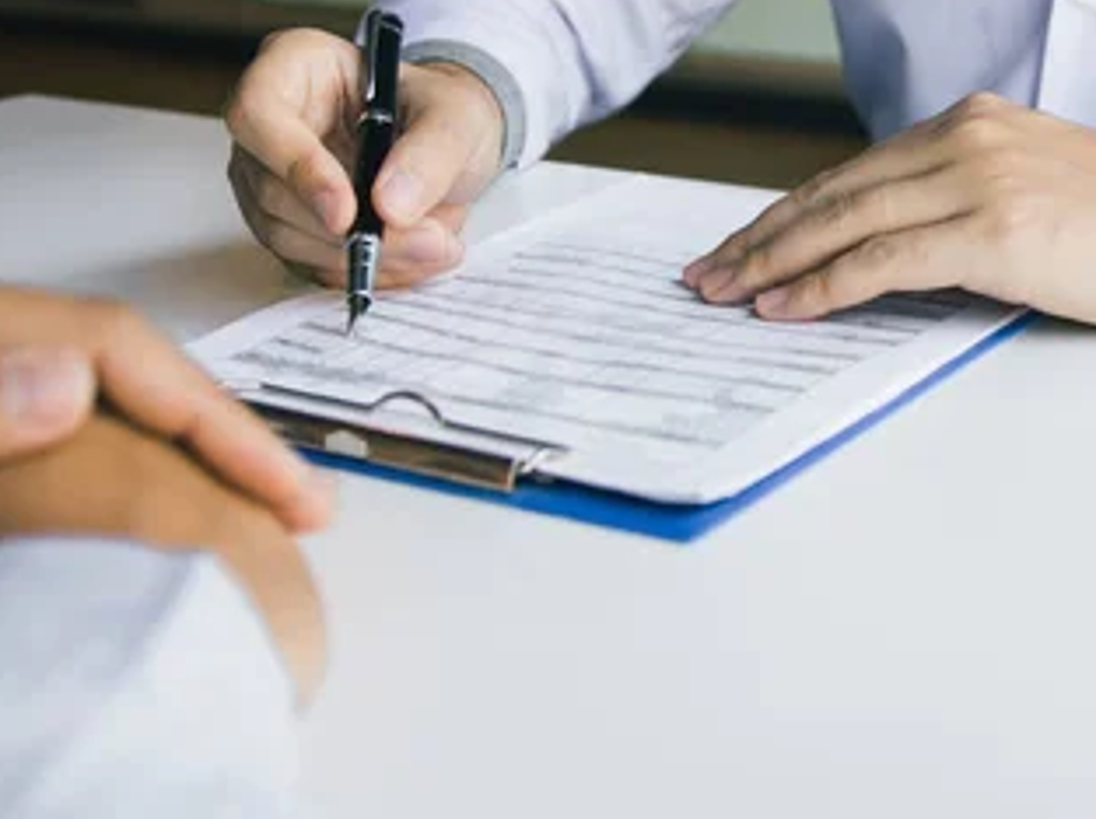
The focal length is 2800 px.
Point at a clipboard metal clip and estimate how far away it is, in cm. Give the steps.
Pixel: (404, 442)
Endpoints: (239, 393), (562, 453)
Apparent size = √((562 − 239)² + (453 − 393)²) = 329 px
True size ≈ 9.6 cm
Distance from the camera = focal length × true size / apparent size = 2800 × 9.6 / 329 = 81.7 cm
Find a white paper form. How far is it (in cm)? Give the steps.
Pixel: (600, 355)
Endpoints: (194, 348), (999, 327)
Apparent size = √((999 − 194)² + (348 − 327)²) = 805 px
True size ≈ 26.1 cm
Distance from the camera = focal length × true size / apparent size = 2800 × 26.1 / 805 = 90.8 cm
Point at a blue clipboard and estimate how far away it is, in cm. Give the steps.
Pixel: (667, 512)
Endpoints: (309, 456), (1031, 316)
Apparent size = √((1031 − 309)² + (456 − 316)²) = 735 px
True size ≈ 20.9 cm
Distance from the camera = focal length × true size / apparent size = 2800 × 20.9 / 735 = 79.6 cm
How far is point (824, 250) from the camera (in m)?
0.951
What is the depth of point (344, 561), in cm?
77.7
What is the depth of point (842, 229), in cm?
95.2
